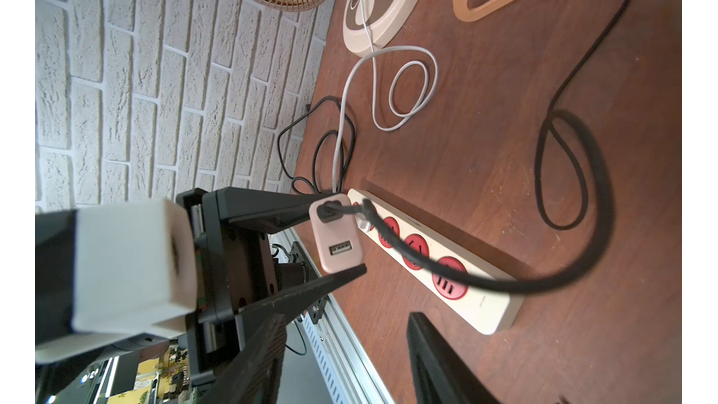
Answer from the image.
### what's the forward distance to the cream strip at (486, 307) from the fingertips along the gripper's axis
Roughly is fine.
7 cm.

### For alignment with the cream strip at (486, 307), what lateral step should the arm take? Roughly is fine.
Right 11 cm.

